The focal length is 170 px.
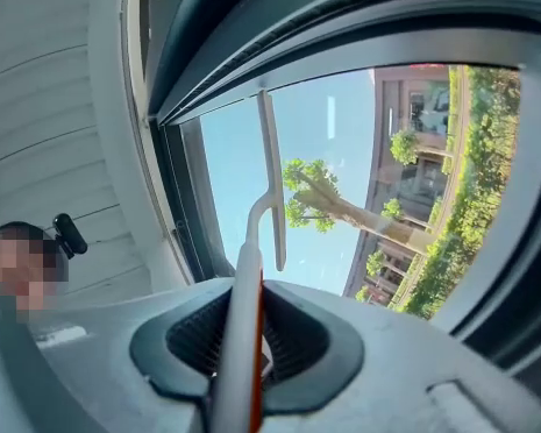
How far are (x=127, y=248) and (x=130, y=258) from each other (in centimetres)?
12.6

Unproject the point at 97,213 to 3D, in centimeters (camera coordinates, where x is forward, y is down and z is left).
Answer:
(110.7, 2.2, 146.4)

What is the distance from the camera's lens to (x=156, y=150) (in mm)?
495

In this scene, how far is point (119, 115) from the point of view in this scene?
0.83m

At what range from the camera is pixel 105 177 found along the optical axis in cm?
106.2

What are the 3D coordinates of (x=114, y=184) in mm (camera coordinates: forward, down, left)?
(1103, -227, 1257)

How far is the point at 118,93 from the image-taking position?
75.0 centimetres

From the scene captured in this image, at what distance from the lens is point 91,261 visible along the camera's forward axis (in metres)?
1.18

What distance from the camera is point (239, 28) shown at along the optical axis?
0.06 m

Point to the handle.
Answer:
[241,334]

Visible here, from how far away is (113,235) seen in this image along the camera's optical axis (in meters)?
1.26

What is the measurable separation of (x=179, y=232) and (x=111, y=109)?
109.6 centimetres

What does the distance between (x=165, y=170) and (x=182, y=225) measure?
0.715 feet

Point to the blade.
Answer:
(275, 184)

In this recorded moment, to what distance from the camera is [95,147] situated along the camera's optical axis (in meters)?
0.93
